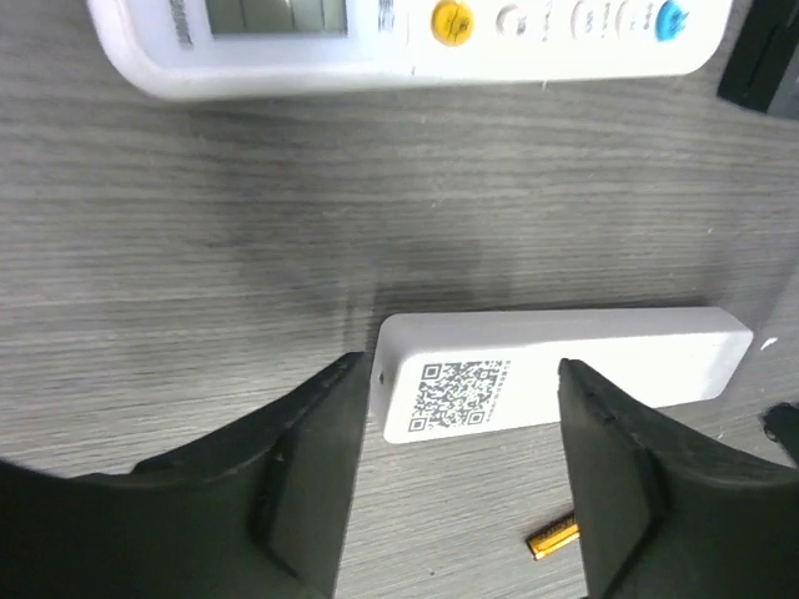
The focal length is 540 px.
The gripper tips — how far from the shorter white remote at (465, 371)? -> 0.6 centimeters
